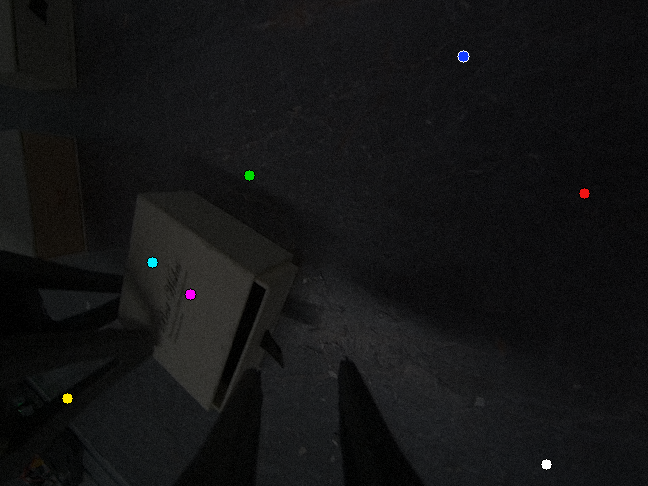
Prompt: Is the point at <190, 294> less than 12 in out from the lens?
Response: Yes.

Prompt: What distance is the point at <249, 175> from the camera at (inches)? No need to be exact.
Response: 6 in.

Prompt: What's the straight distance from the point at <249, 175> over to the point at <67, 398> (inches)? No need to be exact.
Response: 5 in.

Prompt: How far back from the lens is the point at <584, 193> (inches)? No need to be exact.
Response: 4 in.

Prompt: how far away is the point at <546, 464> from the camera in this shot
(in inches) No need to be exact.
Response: 5 in.

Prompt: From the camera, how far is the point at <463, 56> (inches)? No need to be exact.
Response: 4 in.

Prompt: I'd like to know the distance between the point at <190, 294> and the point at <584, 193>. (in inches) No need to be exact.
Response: 6 in.

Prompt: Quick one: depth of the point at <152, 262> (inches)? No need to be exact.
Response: 5 in.

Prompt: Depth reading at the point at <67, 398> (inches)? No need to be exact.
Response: 5 in.

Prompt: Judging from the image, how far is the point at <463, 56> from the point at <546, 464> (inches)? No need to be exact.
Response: 6 in.

